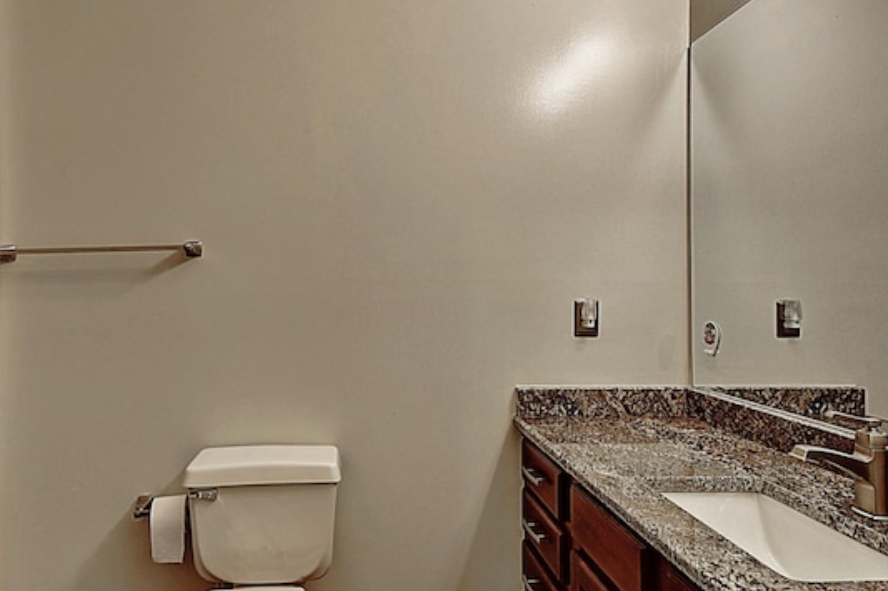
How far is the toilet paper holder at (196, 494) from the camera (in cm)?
213.7
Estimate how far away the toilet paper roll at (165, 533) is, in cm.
208.8
